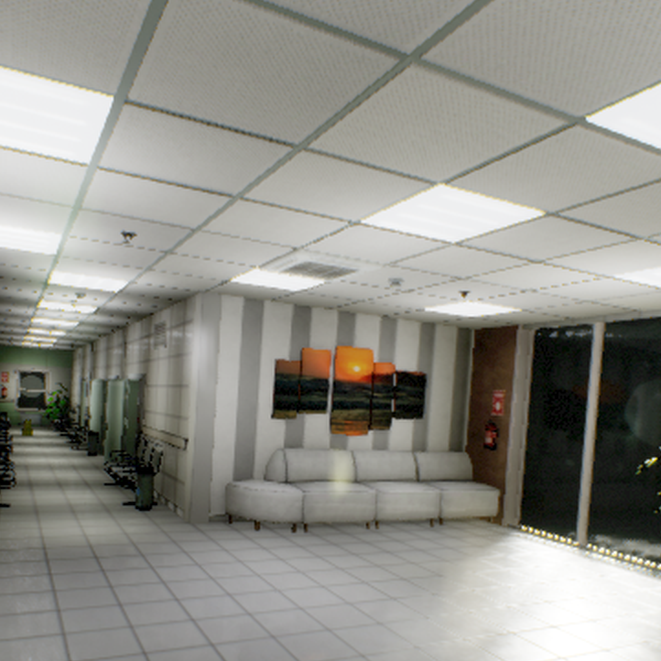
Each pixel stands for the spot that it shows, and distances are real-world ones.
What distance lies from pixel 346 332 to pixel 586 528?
456 centimetres

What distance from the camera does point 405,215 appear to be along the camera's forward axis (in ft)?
15.3

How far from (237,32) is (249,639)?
3.88 m

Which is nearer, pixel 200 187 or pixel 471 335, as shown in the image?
pixel 200 187

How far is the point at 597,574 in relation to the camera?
6.94m

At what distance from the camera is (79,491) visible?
9.68 meters

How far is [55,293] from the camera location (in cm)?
911

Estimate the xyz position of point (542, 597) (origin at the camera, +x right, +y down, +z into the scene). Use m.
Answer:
(2.16, 2.74, 5.82)

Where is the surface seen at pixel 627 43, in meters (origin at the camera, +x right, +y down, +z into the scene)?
(1.11, -1.06, 2.54)

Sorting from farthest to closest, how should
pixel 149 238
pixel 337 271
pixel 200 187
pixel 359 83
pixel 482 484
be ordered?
1. pixel 482 484
2. pixel 337 271
3. pixel 149 238
4. pixel 200 187
5. pixel 359 83

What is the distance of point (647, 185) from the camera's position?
3942 mm

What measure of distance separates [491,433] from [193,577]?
5.97m

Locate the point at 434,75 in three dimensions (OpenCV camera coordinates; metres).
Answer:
(0.43, -1.06, 2.78)

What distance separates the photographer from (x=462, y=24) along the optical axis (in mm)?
2445

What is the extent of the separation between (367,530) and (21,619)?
17.2 ft

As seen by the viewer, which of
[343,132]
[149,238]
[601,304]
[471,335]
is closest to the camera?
[343,132]

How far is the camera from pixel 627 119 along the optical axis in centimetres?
313

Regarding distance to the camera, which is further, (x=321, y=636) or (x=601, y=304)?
(x=601, y=304)

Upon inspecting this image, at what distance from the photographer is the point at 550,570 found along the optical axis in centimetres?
693

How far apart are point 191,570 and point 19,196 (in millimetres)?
3843

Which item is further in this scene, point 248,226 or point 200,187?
point 248,226

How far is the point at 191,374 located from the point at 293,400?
1583 mm

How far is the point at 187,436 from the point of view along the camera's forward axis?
8.41 m
